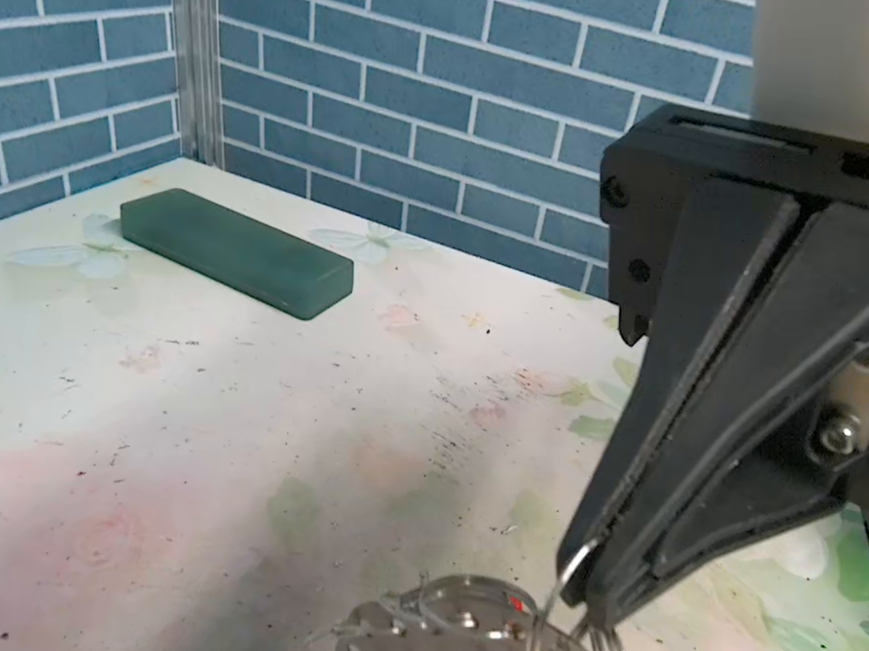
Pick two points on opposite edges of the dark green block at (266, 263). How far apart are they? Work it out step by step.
Actual size ~ 20.4 cm
Edges: (125, 203), (344, 297)
Size in pixels = sqrt((344 - 125)**2 + (297 - 203)**2) = 238 px
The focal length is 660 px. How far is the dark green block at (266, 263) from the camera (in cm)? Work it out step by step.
Distance from the camera = focal length * actual size / size in pixels = 660 * 20.4 / 238 = 56.6 cm
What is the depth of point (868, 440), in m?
0.113
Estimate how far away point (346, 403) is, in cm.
44.7
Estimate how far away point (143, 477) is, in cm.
36.6
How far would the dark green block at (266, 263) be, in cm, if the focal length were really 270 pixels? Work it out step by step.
Distance from the camera = focal length * actual size / size in pixels = 270 * 20.4 / 238 = 23.1 cm
